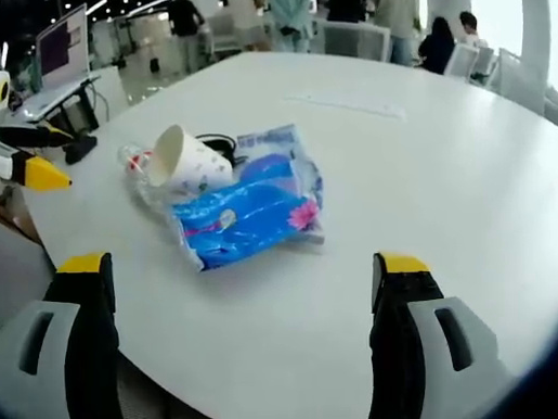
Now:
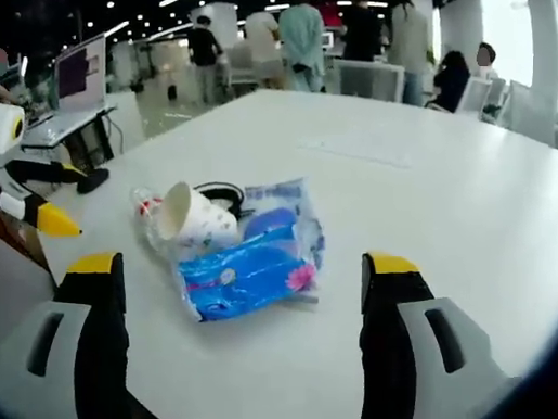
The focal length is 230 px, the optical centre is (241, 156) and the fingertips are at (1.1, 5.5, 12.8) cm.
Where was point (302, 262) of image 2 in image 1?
[304, 199]
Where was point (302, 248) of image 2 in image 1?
[302, 186]
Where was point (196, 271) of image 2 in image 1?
[193, 213]
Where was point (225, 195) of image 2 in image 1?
[217, 146]
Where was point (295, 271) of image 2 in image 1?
[297, 210]
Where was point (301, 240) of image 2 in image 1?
[300, 178]
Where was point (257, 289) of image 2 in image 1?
[259, 230]
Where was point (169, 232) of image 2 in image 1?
[161, 177]
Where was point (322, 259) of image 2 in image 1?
[322, 200]
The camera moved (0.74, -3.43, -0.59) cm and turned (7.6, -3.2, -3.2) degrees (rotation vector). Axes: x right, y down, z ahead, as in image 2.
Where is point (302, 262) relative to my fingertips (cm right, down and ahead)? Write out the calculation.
Match in image 1: (304, 199)
Lens distortion: too large to triangulate
Depth ≈ 21.6 cm
Right of the camera ≈ 6.4 cm
Down from the camera ≈ 11.0 cm
From the fingertips = (right, down, depth) - fingertips = (6.4, 11.0, 21.6) - (1.1, 5.5, 12.8) = (5.3, 5.5, 8.8) cm
Is that point where the fingertips would close? no
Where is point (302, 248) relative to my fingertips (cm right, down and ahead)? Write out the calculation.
Match in image 1: (302, 186)
Lens distortion: too large to triangulate
Depth ≈ 27.2 cm
Right of the camera ≈ 8.0 cm
Down from the camera ≈ 11.7 cm
From the fingertips = (right, down, depth) - fingertips = (8.0, 11.7, 27.2) - (1.1, 5.5, 12.8) = (6.9, 6.2, 14.4) cm
Is that point where the fingertips would close? no
